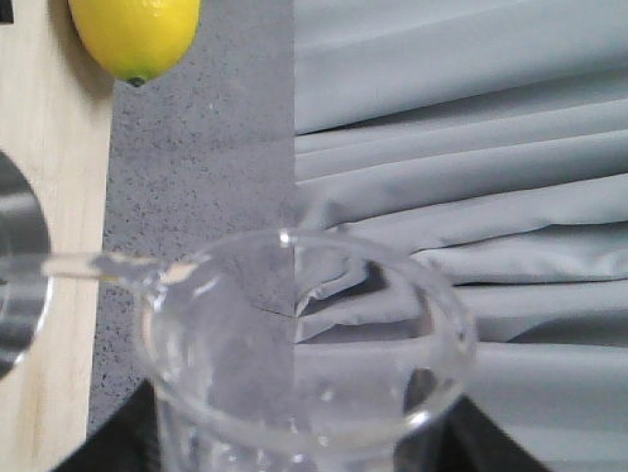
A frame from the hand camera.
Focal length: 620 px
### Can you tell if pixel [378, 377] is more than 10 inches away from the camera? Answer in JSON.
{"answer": false}

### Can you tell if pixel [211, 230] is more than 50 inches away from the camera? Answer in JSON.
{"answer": false}

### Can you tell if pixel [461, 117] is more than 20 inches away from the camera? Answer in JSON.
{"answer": true}

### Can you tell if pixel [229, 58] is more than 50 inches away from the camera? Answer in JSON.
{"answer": false}

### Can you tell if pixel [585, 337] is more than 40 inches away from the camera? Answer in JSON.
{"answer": false}

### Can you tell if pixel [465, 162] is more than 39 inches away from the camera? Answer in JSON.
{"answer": false}

